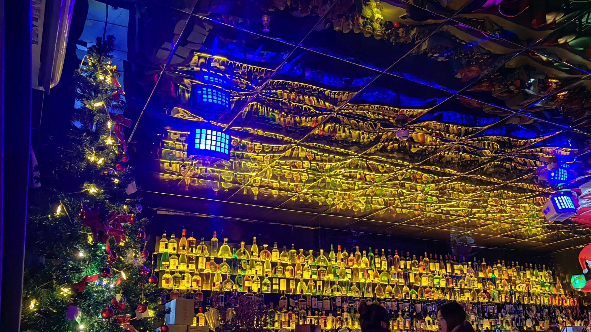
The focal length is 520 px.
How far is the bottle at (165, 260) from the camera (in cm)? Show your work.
Endpoints: (166, 247), (165, 270)
True size: about 24.0 cm
Apparent size = sqrt((166 - 165)^2 + (270 - 247)^2) = 23 px
Depth = focal length * true size / apparent size = 520 * 24.0 / 23 = 542.6 cm
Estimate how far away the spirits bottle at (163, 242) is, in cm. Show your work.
Endpoints: (164, 232), (161, 252)
True size: about 23.1 cm
Apparent size = sqrt((164 - 161)^2 + (252 - 232)^2) = 20 px
Depth = focal length * true size / apparent size = 520 * 23.1 / 20 = 600.6 cm
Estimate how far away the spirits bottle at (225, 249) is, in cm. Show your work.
Endpoints: (225, 237), (225, 258)
True size: about 24.5 cm
Apparent size = 258 - 237 = 21 px
Depth = focal length * true size / apparent size = 520 * 24.5 / 21 = 606.7 cm
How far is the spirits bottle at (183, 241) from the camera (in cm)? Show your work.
Endpoints: (182, 230), (181, 253)
True size: about 25.9 cm
Apparent size = sqrt((182 - 181)^2 + (253 - 230)^2) = 23 px
Depth = focal length * true size / apparent size = 520 * 25.9 / 23 = 585.6 cm
